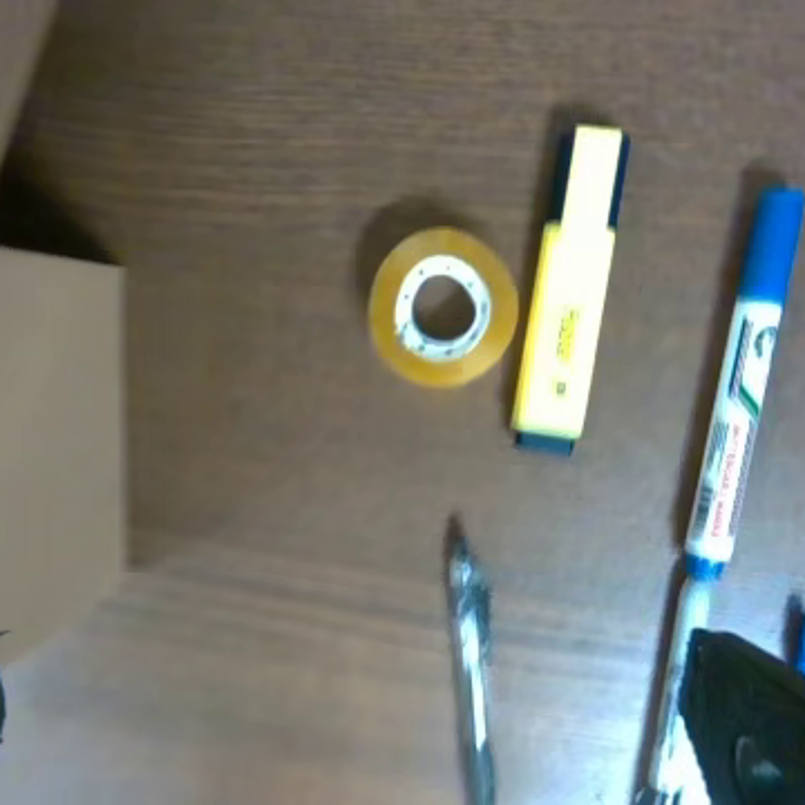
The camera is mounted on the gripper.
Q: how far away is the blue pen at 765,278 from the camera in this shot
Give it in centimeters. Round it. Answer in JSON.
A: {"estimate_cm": 25}
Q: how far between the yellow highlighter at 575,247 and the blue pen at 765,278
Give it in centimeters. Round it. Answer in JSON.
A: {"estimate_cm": 7}
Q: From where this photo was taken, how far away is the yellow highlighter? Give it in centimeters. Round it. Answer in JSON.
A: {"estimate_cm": 26}
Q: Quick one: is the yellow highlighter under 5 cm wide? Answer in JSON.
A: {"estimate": true}
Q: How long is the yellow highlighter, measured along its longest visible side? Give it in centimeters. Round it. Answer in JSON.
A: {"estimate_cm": 12}
